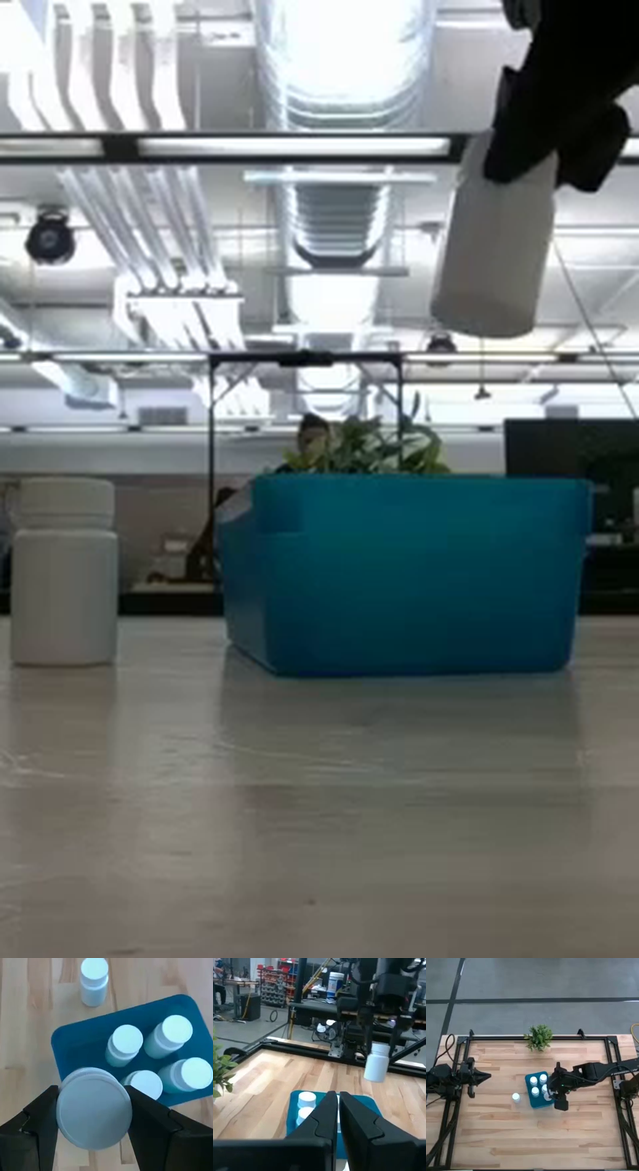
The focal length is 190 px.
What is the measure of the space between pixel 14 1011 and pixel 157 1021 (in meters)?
0.224

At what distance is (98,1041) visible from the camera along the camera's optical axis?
300mm

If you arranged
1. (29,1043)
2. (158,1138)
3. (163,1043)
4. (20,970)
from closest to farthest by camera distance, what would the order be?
1. (158,1138)
2. (163,1043)
3. (29,1043)
4. (20,970)

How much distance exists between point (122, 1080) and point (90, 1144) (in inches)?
7.79

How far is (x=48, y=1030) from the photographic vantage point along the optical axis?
29.7cm

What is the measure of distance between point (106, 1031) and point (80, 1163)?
0.615ft

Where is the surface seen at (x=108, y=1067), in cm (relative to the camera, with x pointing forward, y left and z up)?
(29.4, -0.1, -0.5)

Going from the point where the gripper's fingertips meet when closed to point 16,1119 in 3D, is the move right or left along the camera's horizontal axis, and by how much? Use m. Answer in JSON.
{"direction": "left", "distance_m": 0.024}

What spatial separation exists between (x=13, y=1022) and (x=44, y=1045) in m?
0.065

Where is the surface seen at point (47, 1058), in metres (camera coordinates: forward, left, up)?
(0.288, 0.092, 0.010)

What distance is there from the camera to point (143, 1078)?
22.3 cm

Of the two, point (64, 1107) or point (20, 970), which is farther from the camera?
point (20, 970)

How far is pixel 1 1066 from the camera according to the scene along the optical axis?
277 millimetres

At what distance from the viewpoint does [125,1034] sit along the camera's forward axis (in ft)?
0.759

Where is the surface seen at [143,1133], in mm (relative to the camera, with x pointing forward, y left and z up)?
(83, -15, -29)

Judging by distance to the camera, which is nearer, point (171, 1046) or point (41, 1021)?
point (171, 1046)

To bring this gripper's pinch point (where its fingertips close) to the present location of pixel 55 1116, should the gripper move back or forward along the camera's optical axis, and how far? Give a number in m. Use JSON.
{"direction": "back", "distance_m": 0.025}

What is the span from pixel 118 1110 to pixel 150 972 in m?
0.311

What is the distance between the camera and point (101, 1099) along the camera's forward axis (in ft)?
0.291

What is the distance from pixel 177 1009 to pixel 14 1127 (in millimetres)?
253

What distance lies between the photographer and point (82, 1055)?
11.54 inches

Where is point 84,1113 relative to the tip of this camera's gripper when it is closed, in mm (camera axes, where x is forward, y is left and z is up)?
(-22, 3, -4)

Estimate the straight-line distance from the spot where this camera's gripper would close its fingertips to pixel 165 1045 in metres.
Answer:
0.165

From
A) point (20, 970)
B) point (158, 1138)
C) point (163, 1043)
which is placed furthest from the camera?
point (20, 970)

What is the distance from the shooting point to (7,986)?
0.999 feet

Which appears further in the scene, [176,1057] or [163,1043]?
[176,1057]

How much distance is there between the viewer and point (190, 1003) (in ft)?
0.833
